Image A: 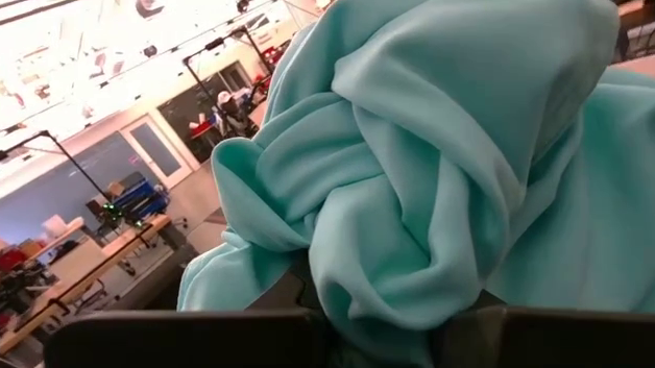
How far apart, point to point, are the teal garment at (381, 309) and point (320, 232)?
2.2 centimetres.
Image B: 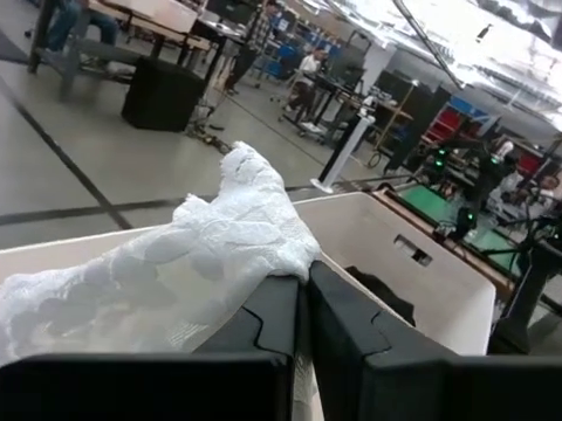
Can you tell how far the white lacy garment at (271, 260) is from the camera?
10.1 centimetres.
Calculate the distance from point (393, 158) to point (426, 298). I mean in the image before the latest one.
3.1 centimetres.
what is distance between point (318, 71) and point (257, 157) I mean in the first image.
3.0 centimetres.
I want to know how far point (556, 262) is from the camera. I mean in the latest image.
79.8 centimetres.
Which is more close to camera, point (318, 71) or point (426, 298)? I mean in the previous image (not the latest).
Point (426, 298).
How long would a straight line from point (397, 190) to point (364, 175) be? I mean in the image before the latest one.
1.1 centimetres.
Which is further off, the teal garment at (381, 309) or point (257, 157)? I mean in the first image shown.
Point (257, 157).
